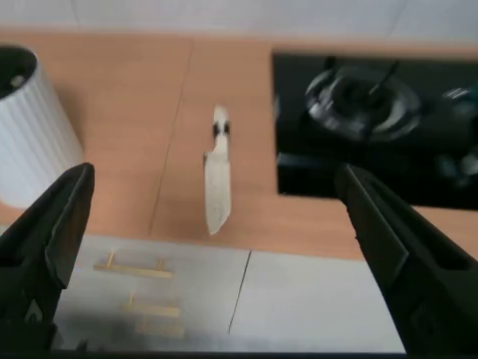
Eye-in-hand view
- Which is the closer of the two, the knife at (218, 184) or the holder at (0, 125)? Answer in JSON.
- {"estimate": "holder"}
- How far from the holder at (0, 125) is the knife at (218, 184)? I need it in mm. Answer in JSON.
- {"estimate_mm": 305}
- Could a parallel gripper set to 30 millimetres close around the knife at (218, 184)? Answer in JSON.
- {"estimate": false}
